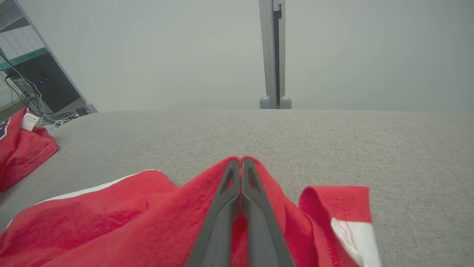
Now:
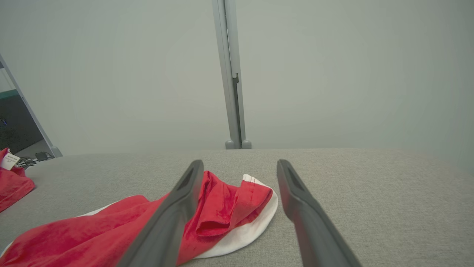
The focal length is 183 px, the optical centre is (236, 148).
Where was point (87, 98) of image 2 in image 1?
[109, 49]
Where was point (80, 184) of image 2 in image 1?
[100, 148]
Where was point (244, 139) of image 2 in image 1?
[283, 96]
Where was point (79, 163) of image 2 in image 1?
[102, 122]
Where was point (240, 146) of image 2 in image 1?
[278, 104]
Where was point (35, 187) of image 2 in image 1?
[58, 148]
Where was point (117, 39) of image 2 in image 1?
out of view
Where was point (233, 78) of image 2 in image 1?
[274, 13]
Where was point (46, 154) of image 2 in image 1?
[86, 110]
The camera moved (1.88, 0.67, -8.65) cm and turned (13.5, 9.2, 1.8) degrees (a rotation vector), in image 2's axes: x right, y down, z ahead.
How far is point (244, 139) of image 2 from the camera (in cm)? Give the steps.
Match in image 1: (283, 96)
Lens distortion: small
Without the rotation = (283, 96) rotated by (-13.5, -9.2, -1.8) degrees = (251, 140)
Parallax in x = 251 - 244 = 7 px, too small to triangulate
Depth: about 78.5 cm
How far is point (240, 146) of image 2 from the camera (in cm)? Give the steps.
Match in image 1: (278, 104)
Lens distortion: small
Without the rotation = (278, 104) rotated by (-13.5, -9.2, -1.8) degrees = (246, 148)
Parallax in x = 246 - 240 = 6 px, too small to triangulate
Depth: about 81.8 cm
